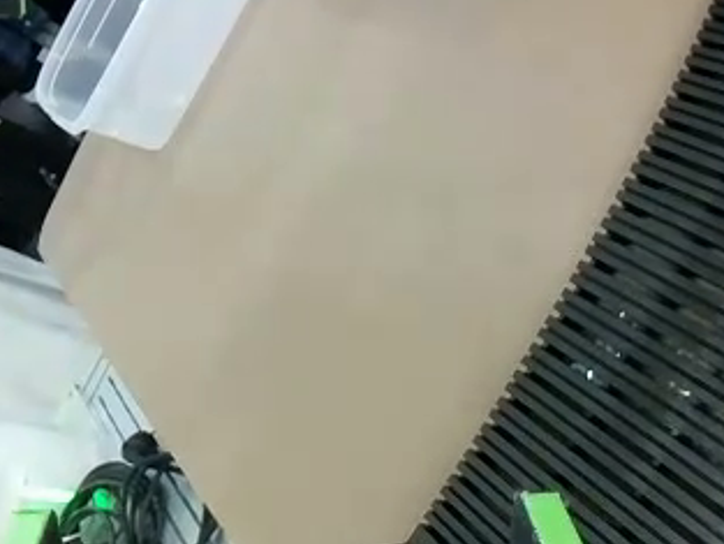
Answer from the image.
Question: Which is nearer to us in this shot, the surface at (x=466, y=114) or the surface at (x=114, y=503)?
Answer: The surface at (x=466, y=114)

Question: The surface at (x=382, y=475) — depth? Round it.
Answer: 48 cm

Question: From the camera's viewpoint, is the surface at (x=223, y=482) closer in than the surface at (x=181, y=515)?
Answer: Yep

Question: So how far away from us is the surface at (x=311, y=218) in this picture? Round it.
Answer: 61 cm

